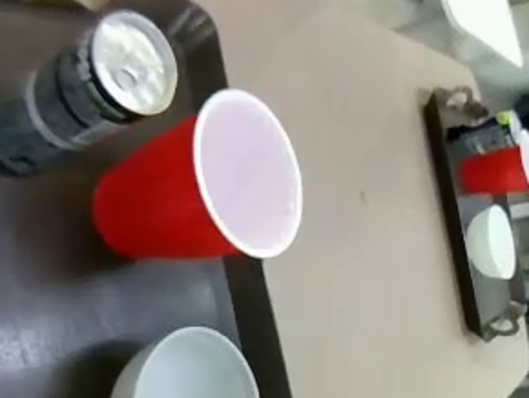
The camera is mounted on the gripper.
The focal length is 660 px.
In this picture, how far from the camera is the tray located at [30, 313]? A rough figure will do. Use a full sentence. Looking through the camera, the tray located at [30, 313] is about 344 mm away.
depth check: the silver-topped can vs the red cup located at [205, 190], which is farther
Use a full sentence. Of the pair the silver-topped can and the red cup located at [205, 190], the one farther out is the red cup.
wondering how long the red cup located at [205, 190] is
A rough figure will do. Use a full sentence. End to end, the red cup located at [205, 190] spans about 121 mm.
